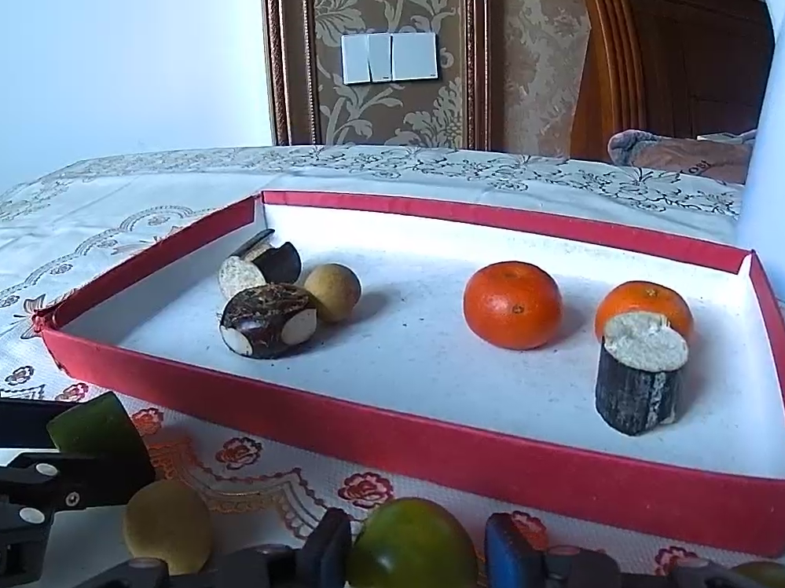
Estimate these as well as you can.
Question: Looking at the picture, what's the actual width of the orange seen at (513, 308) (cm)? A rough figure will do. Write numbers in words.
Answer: four centimetres

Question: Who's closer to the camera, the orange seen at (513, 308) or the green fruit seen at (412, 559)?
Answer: the green fruit

